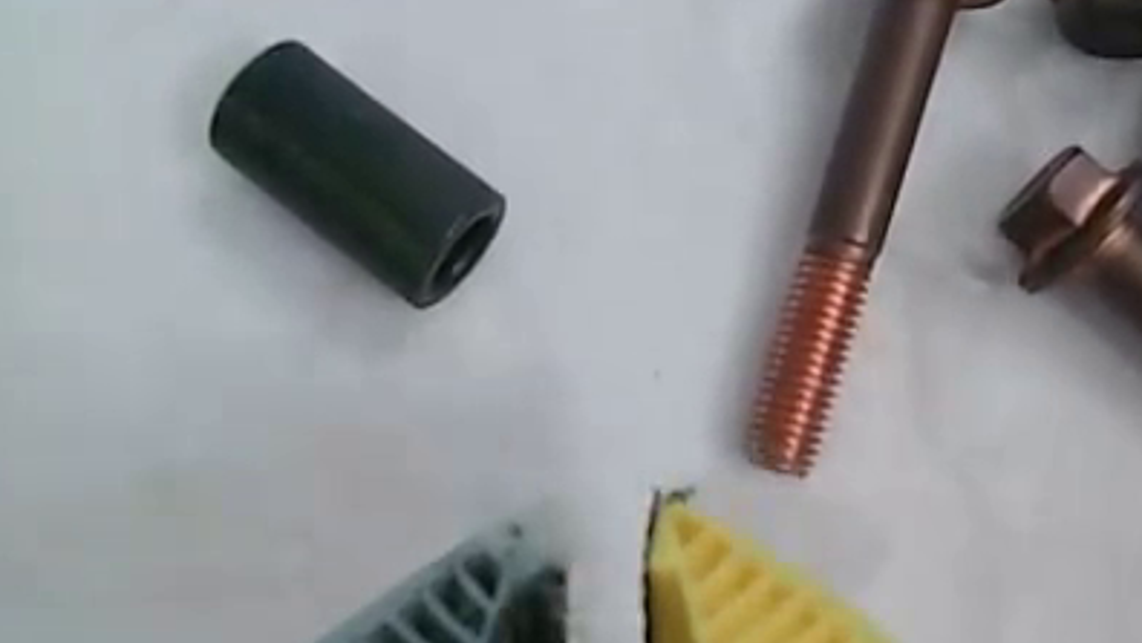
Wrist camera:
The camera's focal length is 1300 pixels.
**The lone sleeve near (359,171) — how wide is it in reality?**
0.7 inches

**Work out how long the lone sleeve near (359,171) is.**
1.5 inches

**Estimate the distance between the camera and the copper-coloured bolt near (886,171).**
6.7 inches

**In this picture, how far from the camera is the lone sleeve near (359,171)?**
6.4 inches

